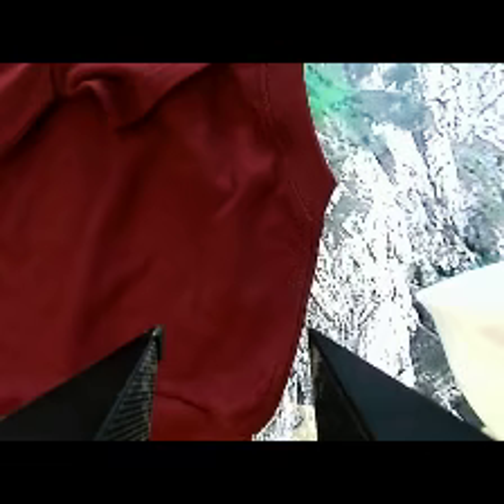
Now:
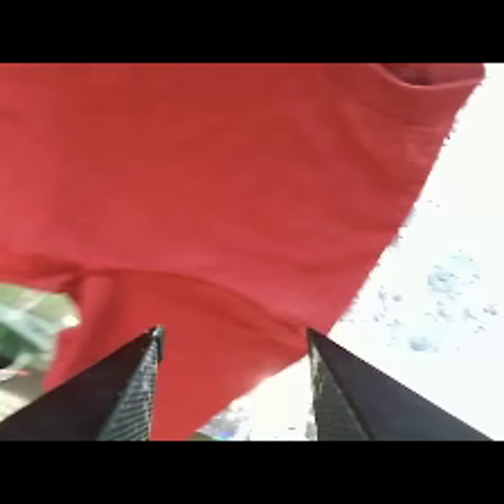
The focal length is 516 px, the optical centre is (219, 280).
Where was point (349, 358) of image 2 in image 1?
on the gripper
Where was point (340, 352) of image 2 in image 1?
on the gripper
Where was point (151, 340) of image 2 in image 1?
on the gripper
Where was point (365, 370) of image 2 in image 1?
on the gripper
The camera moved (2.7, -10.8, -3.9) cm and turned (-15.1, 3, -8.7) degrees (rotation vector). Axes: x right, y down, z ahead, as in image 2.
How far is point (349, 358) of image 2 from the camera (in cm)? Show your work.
Same point in image 1: it moves with the camera, so can't triangulate
Depth by eye ~ 14.0 cm
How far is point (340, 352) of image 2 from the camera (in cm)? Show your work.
Same point in image 1: it moves with the camera, so can't triangulate
Depth by eye ~ 14.5 cm
